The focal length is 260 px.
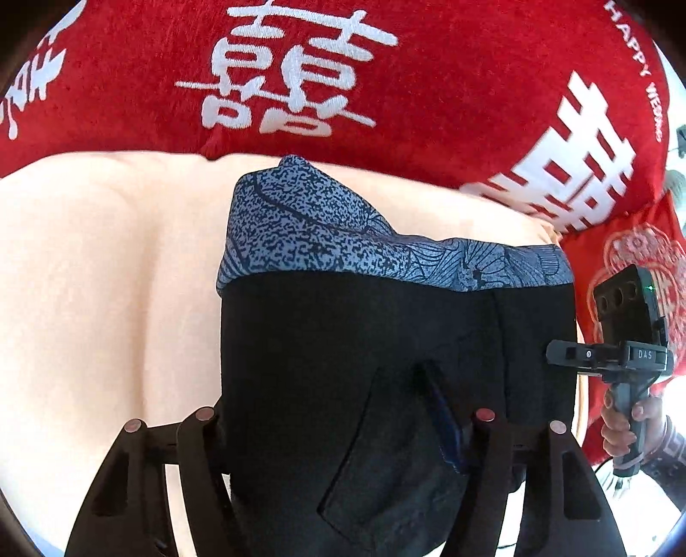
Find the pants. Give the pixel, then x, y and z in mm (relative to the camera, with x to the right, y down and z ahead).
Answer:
[386, 351], at (17, 25, 104)

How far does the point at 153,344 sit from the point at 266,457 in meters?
0.16

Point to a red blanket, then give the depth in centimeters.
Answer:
[386,86], 16.4 centimeters

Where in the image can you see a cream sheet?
[107,279]

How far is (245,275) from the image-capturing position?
0.10 meters

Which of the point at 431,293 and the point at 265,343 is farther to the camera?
the point at 431,293

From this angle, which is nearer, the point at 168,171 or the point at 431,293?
the point at 431,293

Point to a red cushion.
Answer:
(643,257)

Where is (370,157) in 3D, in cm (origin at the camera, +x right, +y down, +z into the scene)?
(2.6, -13.1, 23.6)

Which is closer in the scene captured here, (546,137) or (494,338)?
(494,338)

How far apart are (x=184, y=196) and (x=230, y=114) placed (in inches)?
3.32

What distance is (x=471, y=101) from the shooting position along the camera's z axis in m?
0.17

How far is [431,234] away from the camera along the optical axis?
25.2cm

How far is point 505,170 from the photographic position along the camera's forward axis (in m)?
0.24

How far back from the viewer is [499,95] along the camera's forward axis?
159 millimetres

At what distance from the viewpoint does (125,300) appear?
162 mm

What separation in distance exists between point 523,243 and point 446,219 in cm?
15.1

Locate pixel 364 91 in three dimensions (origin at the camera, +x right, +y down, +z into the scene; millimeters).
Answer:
(16, -161, 167)

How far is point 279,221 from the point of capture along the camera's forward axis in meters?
0.10

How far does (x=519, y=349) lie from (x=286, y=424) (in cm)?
13.3

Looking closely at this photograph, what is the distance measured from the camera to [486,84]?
0.15m
